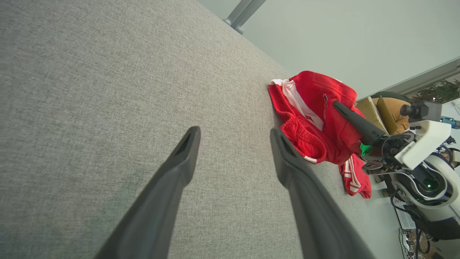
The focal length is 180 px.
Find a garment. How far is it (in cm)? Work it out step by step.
Pixel: (323, 136)
Edges: (306, 71), (332, 162)
Span in the image = sqrt((332 - 306)^2 + (162 - 71)^2) = 95 px
Physical span: about 17.6 cm
Distance from the camera = focal length * physical span / span in the image = 180 * 17.6 / 95 = 33.3 cm
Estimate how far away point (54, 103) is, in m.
0.124
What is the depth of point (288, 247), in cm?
23.3
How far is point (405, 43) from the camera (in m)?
0.706
